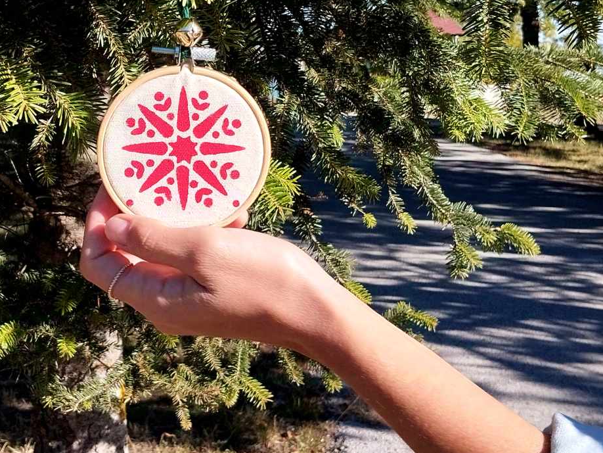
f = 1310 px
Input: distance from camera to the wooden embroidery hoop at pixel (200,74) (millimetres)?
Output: 728 millimeters.
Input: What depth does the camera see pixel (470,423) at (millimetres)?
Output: 569 millimeters.
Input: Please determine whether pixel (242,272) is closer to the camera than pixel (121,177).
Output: Yes.
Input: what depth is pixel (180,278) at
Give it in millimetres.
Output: 655 millimeters.
